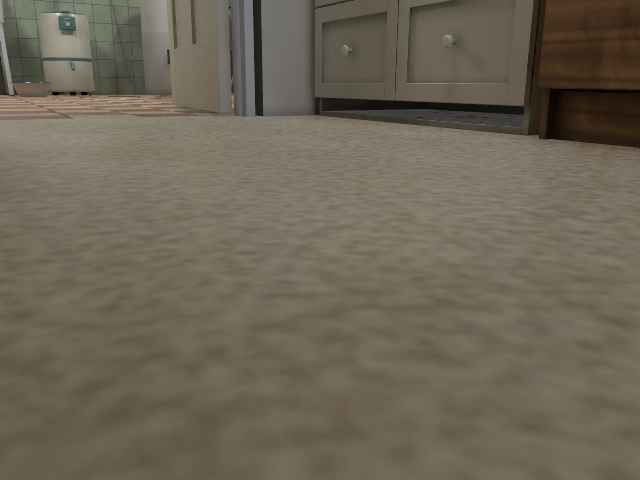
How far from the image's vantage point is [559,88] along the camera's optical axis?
3.428ft

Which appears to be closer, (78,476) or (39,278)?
(78,476)

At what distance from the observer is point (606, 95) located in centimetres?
100.9

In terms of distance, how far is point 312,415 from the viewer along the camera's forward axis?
17.9 cm

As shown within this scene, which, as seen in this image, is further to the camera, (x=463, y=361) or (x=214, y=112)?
(x=214, y=112)

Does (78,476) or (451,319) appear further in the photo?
(451,319)

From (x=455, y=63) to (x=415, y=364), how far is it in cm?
123.4

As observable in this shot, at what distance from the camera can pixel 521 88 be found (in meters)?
1.165

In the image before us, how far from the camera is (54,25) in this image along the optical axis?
4477 mm

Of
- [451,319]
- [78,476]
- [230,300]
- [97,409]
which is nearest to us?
[78,476]

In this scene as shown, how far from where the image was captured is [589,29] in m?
0.979

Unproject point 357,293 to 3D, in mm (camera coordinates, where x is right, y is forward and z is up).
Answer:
(19, 284, -26)

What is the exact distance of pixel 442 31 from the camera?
1.349 meters

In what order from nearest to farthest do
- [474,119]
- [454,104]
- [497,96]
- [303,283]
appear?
[303,283] → [497,96] → [474,119] → [454,104]

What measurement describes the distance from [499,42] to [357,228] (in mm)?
960

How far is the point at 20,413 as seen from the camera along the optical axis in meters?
0.179

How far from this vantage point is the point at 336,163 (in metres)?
0.753

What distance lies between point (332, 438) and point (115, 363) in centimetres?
9.1

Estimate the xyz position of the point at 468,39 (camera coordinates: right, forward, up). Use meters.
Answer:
(0.331, 1.282, 0.447)

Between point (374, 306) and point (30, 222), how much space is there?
289mm

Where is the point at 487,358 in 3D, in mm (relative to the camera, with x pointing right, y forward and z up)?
(63, 217, -45)

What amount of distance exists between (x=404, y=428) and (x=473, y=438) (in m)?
0.020

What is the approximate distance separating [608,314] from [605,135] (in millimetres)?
876
